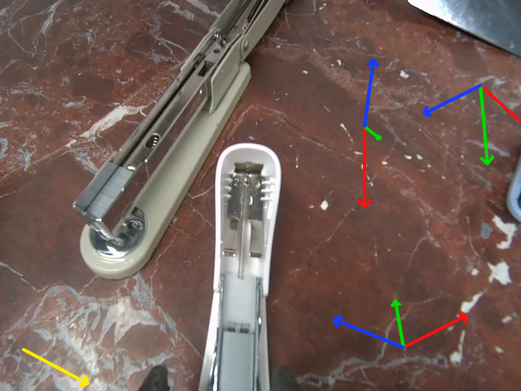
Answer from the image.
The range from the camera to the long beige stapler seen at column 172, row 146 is 15 cm.
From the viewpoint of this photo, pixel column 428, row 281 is 14 cm away.
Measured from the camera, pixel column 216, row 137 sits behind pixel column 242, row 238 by 4 cm.
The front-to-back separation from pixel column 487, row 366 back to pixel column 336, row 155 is 5 cm.
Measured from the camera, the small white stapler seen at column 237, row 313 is 11 cm away.
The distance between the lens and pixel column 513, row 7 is 23 cm.
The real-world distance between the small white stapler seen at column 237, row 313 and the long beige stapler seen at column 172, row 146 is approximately 9 cm.
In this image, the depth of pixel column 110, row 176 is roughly 12 cm.
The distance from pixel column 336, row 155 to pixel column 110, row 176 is 12 cm.
